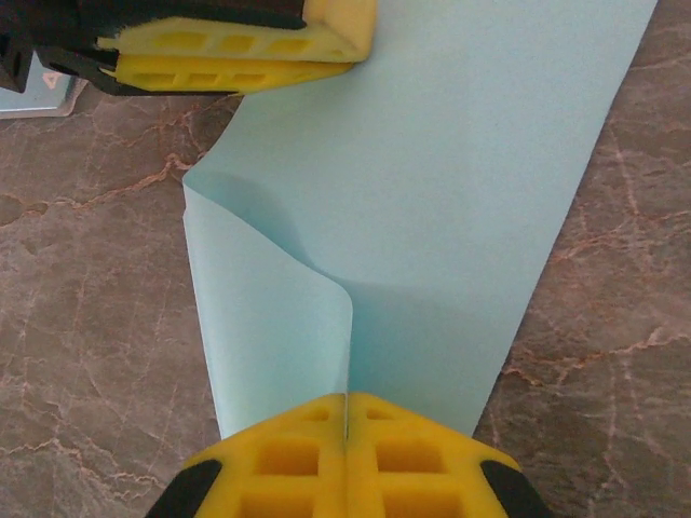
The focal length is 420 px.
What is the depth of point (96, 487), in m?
0.115
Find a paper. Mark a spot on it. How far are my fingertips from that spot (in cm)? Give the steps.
Where the fingertips would meet: at (351, 414), depth: about 9.3 cm
Paper: at (416, 177), depth: about 10.3 cm
Ahead = object depth - fingertip depth = 10.3 - 9.3 = 1.0 cm
Right of the fingertips: about 1.6 cm
Down from the fingertips: about -5.4 cm
Distance = sqrt(ahead^2 + right^2 + down^2) = sqrt(1.0^2 + 1.6^2 + (-5.4)^2) = 5.7 cm
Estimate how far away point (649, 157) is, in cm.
8.9
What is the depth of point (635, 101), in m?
0.092
